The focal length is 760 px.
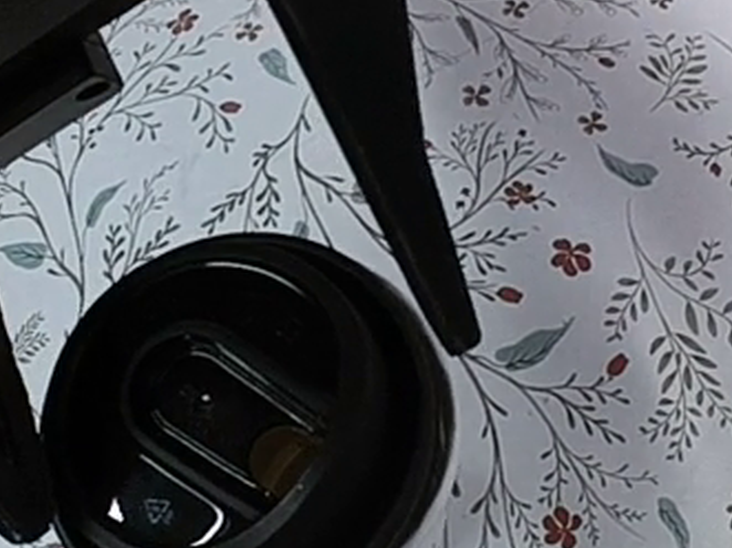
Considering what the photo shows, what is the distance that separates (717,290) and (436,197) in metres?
0.206

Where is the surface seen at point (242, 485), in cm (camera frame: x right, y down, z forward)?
(-2.3, 4.0, 13.8)

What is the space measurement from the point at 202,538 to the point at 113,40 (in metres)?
0.351

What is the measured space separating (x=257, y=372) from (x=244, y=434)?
0.013 metres

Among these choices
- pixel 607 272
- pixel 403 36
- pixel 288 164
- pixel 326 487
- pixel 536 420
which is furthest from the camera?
pixel 288 164

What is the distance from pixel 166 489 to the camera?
5.61 inches

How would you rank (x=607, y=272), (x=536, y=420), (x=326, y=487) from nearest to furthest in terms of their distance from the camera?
(x=326, y=487) < (x=536, y=420) < (x=607, y=272)

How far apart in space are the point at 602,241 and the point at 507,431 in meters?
0.085

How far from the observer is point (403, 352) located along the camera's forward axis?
0.150 m

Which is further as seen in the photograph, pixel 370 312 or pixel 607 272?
pixel 607 272

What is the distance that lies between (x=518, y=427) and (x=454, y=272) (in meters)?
0.165

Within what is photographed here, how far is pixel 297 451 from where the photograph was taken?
0.139 meters

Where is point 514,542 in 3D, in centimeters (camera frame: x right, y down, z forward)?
(5.0, 9.0, 23.9)

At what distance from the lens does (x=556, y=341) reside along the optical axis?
0.271 meters

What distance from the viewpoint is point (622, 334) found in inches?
10.53

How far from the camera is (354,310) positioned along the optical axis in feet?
0.483

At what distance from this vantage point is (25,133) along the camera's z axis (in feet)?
0.468

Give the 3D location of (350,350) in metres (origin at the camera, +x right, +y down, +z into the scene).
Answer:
(-0.003, 0.014, 0.141)

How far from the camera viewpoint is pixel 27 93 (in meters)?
0.136

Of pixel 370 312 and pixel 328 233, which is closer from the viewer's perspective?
pixel 370 312

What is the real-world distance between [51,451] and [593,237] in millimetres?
218

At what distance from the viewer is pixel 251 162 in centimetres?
34.0

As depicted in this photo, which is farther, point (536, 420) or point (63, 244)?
point (63, 244)
